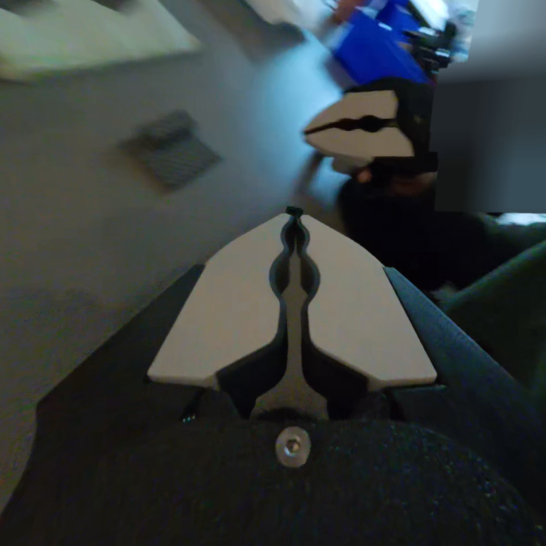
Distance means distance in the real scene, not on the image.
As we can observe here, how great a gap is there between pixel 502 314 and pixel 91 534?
29.7cm

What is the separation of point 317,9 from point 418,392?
39.90 inches

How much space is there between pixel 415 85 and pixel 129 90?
24.4cm

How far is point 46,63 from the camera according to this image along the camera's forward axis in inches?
8.00

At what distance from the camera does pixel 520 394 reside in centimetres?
19.8

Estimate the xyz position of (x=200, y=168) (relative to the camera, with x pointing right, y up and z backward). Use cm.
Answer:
(-5.8, 8.7, -24.4)

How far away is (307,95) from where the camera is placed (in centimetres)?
41.5

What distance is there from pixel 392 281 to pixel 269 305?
1.47 inches

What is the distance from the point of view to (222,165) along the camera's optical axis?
264mm

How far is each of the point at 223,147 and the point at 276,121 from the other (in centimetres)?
10.4

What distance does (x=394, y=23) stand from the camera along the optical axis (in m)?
1.023

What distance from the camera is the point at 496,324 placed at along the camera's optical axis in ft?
0.805

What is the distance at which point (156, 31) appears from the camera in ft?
0.918

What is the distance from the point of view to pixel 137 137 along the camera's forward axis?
0.223 meters

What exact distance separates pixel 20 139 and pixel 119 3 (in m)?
0.194

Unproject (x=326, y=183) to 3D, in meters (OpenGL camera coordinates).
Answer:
(0.066, 0.109, -0.348)

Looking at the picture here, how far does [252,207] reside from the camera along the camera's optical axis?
0.865ft

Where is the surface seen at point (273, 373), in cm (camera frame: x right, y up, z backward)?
(0.1, -2.3, -7.6)
